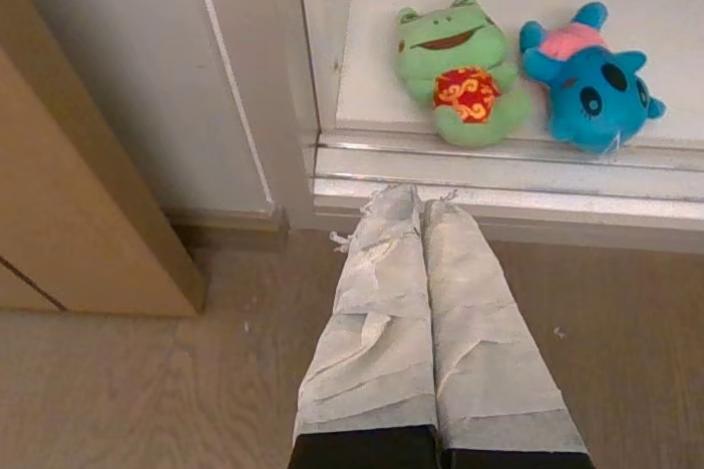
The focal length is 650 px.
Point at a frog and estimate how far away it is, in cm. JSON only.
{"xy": [456, 71], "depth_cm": 72.1}
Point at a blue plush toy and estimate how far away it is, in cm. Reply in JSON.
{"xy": [604, 103], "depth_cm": 68.0}
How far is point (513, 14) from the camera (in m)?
0.840
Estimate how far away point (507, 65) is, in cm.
73.6
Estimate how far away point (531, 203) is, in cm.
74.1
